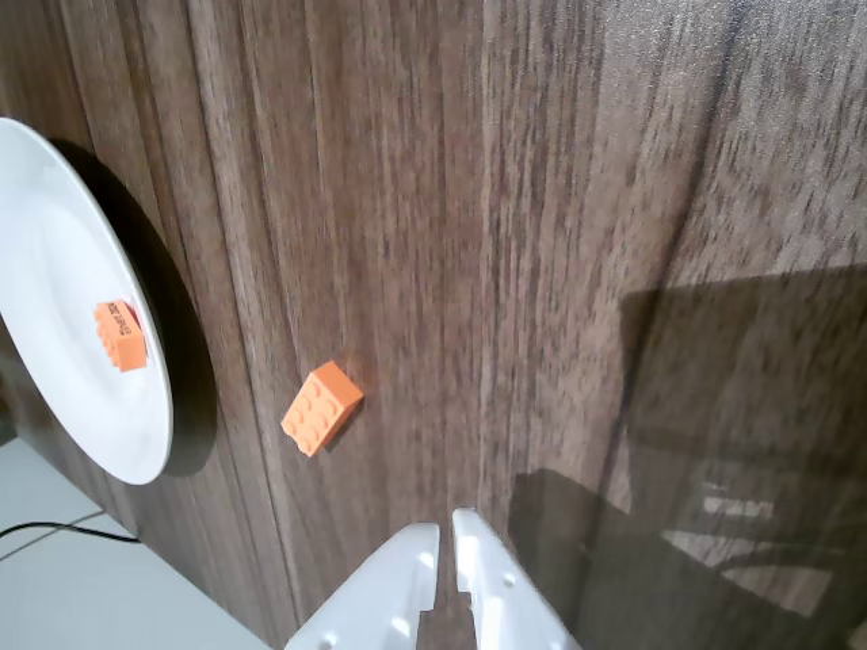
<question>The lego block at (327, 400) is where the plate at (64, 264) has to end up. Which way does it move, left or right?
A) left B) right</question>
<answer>B</answer>
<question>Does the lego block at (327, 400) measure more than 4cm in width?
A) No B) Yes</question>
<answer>A</answer>
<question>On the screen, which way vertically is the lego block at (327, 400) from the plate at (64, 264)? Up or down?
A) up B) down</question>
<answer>B</answer>
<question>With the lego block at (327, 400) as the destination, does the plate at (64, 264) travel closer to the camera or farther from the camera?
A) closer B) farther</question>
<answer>A</answer>
